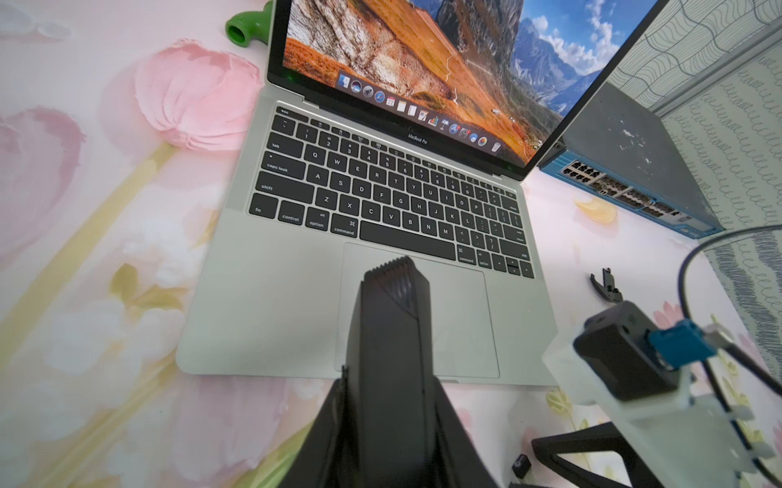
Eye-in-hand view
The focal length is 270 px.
**Would a move to the left bring the gripper in line with the laptop near <271, 304>?**
yes

**how much further forward from the jaw tips to the laptop near <271, 304>
Report lengths in inches. A rough figure will do. Number only.**
3

